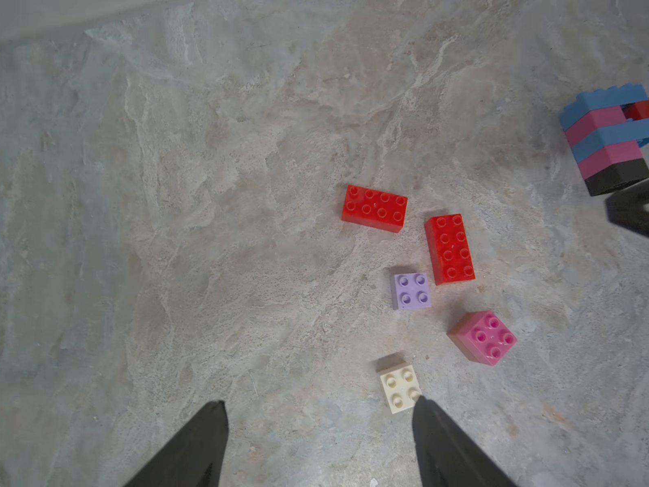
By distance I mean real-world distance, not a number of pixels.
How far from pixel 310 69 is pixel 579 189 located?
323 mm

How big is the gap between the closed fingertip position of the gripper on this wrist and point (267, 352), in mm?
178

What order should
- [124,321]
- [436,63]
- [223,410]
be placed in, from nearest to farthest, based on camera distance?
[223,410] → [124,321] → [436,63]

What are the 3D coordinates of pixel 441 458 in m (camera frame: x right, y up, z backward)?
(0.031, -0.053, -0.070)

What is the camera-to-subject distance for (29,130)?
321 mm

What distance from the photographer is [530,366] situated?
253 millimetres

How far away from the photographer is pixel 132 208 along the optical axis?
0.966 feet

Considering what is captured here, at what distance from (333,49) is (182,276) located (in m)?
0.30

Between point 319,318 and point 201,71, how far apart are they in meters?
0.31

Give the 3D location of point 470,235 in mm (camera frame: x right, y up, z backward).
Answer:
(150, 7, -283)

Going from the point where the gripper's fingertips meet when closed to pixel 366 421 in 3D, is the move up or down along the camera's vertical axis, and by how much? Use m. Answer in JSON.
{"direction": "down", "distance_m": 0.098}

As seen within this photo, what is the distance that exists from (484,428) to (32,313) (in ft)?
1.48

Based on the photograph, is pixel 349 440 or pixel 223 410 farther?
pixel 349 440

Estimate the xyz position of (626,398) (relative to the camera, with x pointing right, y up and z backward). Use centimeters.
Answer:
(27.6, -13.2, -24.7)

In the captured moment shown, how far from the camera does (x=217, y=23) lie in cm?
35.4

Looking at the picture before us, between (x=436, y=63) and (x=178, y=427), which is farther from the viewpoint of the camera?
(x=436, y=63)

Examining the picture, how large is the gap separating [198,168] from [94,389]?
0.23 meters

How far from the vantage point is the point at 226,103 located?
32.5 cm

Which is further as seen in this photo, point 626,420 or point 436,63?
point 436,63

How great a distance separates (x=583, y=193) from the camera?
0.29m

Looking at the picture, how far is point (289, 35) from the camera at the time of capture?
1.140 ft

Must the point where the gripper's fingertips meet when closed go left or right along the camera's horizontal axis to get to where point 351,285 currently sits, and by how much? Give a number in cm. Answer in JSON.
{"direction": "right", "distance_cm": 2.7}

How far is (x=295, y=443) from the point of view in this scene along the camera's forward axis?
0.780ft

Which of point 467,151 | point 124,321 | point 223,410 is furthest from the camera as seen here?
point 467,151

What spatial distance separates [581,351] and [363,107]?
0.32 m

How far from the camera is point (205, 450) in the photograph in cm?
7.4

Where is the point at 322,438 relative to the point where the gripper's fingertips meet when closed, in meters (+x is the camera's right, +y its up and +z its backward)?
(0.000, -0.111, -0.146)
